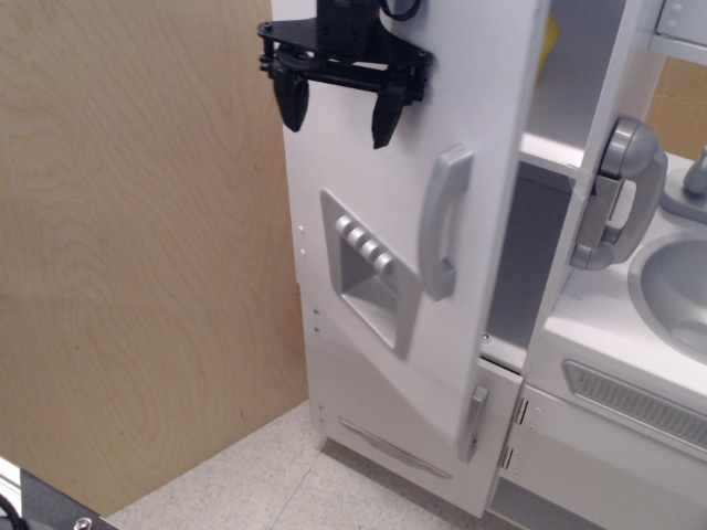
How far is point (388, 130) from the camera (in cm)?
41.5
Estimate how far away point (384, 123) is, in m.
0.41
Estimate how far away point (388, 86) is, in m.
0.39
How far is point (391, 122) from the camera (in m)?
0.41
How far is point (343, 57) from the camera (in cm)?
37.9
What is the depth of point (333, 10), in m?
0.36
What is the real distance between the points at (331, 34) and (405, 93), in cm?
5.8
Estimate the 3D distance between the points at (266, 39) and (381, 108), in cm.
7.8
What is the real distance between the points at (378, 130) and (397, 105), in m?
0.03
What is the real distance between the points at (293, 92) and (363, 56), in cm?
5.2
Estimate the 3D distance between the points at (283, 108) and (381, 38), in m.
0.07
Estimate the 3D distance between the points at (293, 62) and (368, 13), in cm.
6.4
